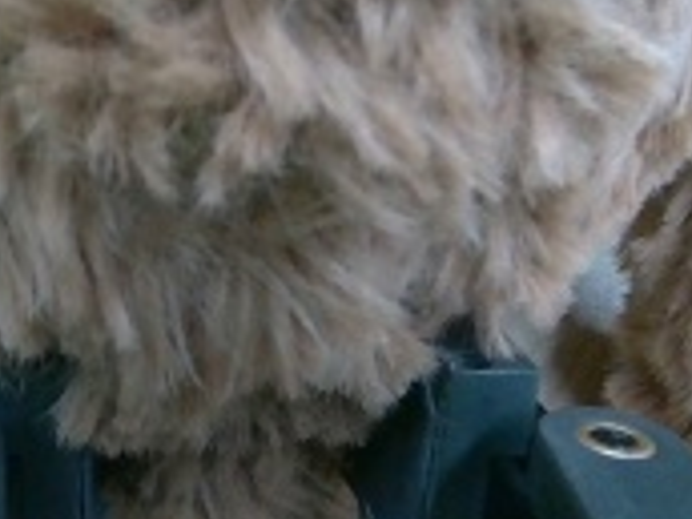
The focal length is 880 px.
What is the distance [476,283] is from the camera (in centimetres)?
8.0

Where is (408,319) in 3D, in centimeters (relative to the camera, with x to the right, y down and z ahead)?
(0.5, 0.5, 7.8)

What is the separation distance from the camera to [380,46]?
64mm

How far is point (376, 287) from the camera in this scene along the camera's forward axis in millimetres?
73

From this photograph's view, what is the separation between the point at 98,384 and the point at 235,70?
0.095 feet

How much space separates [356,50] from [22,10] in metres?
0.024

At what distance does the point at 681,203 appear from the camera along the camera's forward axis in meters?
0.103

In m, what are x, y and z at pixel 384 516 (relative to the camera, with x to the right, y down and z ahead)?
(0.003, 0.025, 0.087)

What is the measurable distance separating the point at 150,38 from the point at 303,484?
4.9 cm

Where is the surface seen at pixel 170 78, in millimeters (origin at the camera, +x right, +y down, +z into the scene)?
(-12, -13, 60)

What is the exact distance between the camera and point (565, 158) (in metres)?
0.075

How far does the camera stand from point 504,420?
8.1 centimetres

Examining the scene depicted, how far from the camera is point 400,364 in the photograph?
7.8 cm

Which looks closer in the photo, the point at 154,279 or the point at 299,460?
the point at 154,279

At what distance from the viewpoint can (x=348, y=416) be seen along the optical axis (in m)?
0.083

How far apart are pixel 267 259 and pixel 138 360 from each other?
0.045ft

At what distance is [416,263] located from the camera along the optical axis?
0.243 feet

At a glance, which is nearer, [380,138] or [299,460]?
[380,138]

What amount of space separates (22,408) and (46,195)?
0.84 inches
